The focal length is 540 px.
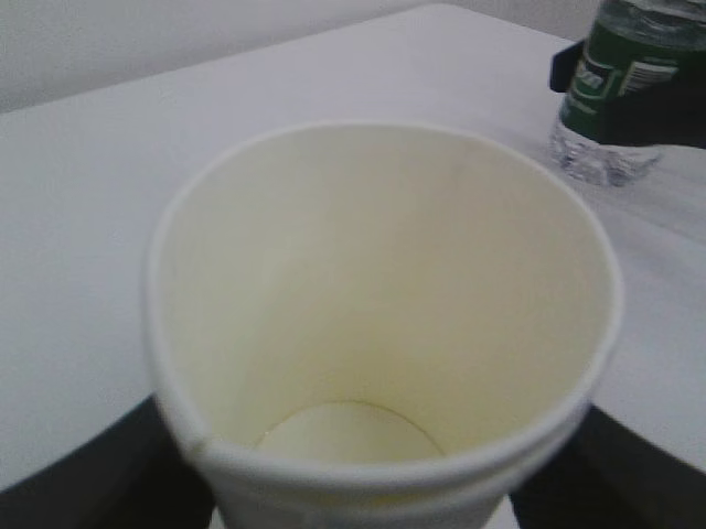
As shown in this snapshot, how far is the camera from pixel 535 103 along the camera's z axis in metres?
0.450

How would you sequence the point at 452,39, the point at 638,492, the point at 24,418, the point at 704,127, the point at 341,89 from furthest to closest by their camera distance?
the point at 452,39 → the point at 341,89 → the point at 704,127 → the point at 24,418 → the point at 638,492

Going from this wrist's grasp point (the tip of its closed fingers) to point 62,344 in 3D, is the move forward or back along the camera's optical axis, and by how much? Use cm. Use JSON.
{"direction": "forward", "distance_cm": 8.2}

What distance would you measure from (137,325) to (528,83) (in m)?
0.404

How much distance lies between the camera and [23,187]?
0.895ft

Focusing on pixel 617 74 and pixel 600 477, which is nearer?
pixel 600 477

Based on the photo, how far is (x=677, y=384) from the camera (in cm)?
22.3

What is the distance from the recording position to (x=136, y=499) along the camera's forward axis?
68 mm

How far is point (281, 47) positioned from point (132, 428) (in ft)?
1.443

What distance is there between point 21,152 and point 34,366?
0.510 feet

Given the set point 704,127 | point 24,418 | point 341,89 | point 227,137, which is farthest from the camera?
point 341,89

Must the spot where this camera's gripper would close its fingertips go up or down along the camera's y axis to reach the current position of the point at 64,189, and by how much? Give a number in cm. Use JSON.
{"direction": "up", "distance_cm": 6.1}

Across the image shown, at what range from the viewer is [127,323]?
0.213 m

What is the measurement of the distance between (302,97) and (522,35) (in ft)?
1.051

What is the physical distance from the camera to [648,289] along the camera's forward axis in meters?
0.271

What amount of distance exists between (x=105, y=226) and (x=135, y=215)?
0.015m

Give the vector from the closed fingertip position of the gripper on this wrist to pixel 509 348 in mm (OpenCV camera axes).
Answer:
(29, -11, -13)

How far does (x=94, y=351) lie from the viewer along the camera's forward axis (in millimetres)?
201

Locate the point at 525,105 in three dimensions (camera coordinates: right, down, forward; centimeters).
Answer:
(14.0, -11.5, 44.3)

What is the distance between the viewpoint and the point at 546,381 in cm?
9.3

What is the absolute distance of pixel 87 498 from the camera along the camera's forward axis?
2.63 inches

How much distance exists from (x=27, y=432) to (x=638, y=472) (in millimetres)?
176

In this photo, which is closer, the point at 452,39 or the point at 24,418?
the point at 24,418

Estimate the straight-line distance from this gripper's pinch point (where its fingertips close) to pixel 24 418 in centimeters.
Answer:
12.5

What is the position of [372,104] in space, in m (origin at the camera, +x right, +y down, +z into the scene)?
(0.015, -0.107, 0.409)

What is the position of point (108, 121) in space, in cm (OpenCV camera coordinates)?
(-15.0, -7.7, 33.7)

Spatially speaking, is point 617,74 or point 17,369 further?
point 617,74
